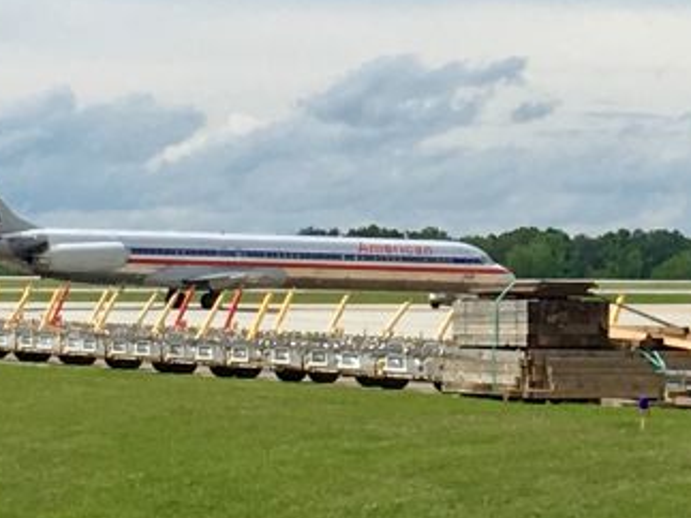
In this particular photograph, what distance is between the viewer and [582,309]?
33.4m

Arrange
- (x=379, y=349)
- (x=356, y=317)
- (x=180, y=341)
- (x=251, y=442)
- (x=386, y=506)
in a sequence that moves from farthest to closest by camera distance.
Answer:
(x=356, y=317), (x=180, y=341), (x=379, y=349), (x=251, y=442), (x=386, y=506)

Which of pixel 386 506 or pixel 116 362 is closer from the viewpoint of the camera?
pixel 386 506

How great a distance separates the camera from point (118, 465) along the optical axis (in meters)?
28.9

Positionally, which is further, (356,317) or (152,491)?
(356,317)

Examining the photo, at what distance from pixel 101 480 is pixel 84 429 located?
16.6 ft

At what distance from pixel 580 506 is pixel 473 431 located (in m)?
5.63

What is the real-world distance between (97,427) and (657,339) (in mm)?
9607

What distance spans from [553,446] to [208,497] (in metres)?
4.33

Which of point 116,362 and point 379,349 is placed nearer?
point 379,349

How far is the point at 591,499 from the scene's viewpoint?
73.4 ft

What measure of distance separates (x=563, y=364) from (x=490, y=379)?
164 cm

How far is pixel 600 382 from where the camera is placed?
31.8 metres

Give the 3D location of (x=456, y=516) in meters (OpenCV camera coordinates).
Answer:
(1.21, 2.82, 22.41)

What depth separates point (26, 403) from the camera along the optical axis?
37.6m

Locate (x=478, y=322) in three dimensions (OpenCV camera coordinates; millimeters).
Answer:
(2214, 1056, 34250)

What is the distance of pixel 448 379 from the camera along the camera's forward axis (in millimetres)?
34196

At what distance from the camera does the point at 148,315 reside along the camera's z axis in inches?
3065

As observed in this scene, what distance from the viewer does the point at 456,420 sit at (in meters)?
29.2

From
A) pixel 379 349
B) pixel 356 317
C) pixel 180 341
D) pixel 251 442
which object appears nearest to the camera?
pixel 251 442

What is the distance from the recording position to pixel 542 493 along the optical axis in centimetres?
2302

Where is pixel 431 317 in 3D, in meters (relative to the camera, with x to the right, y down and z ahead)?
(3.21, 2.21, 77.10)

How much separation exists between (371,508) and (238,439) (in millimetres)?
6341
